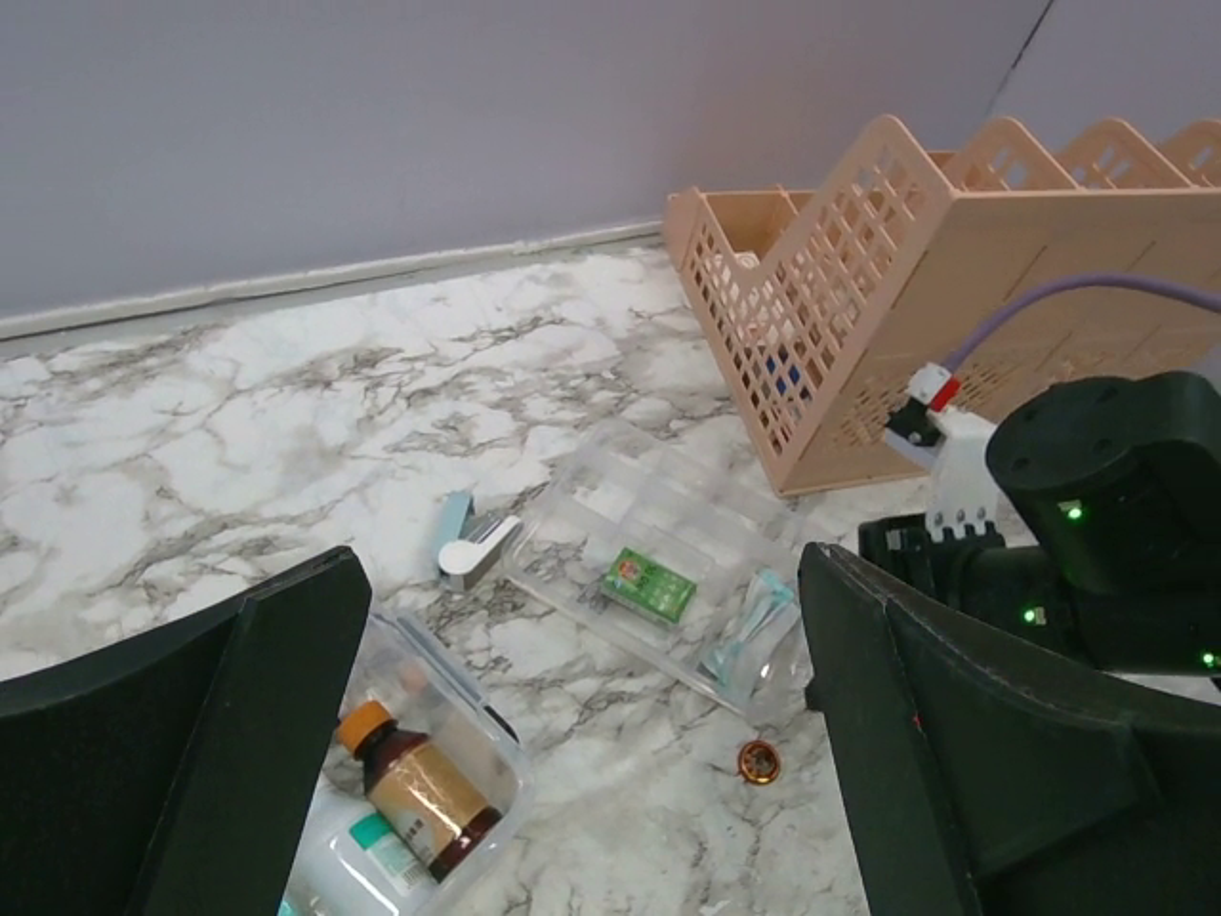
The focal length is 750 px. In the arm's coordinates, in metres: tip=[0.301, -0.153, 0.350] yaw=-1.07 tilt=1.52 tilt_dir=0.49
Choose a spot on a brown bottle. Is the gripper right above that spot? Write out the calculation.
Brown bottle: at (422, 792)
Going straight down, the gripper lands at: (507, 858)
Offset right in the image ≈ -0.047 m
Offset up in the image ≈ 0.022 m
Image right, in the arm's axes = (cos(yaw), sin(yaw)) = (cos(-1.07), sin(-1.07)) = (0.480, -0.877)
Image up, in the arm's axes = (-sin(yaw), cos(yaw)) = (0.877, 0.480)
Move = offset right × image right + offset up × image up = -0.047 × (0.480, -0.877) + 0.022 × (0.877, 0.480) = (-0.003, 0.052) m
Target = tip + move = (0.301, -0.153) + (-0.003, 0.052) = (0.298, -0.101) m
Length of the move = √((-0.003)² + 0.052²) = 0.052 m
Lined up (within 0.02 m)? 0.052 ≥ 0.02, so no
